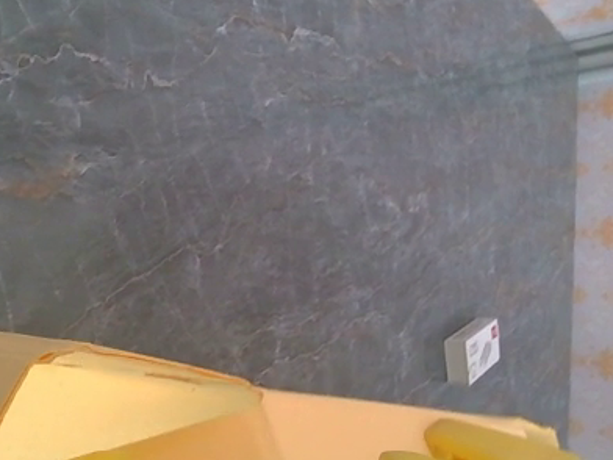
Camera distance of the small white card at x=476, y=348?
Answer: about 420mm
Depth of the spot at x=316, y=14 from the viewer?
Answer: about 310mm
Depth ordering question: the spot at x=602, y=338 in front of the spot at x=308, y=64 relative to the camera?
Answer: nope
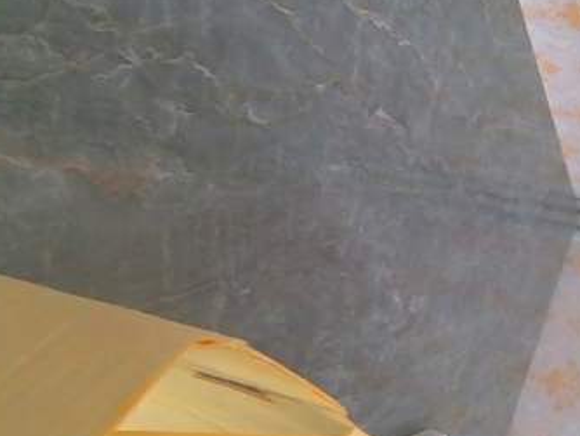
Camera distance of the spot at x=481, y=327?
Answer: about 536mm
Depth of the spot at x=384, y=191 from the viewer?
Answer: about 356mm
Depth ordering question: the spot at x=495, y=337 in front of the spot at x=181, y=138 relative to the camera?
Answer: nope
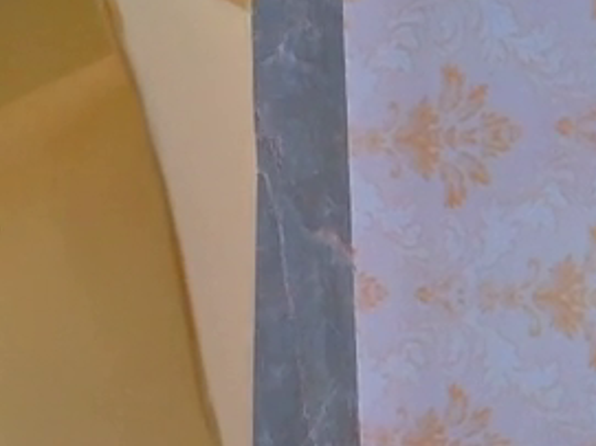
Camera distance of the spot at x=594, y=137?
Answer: about 359mm
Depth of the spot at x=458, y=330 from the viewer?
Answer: about 392mm
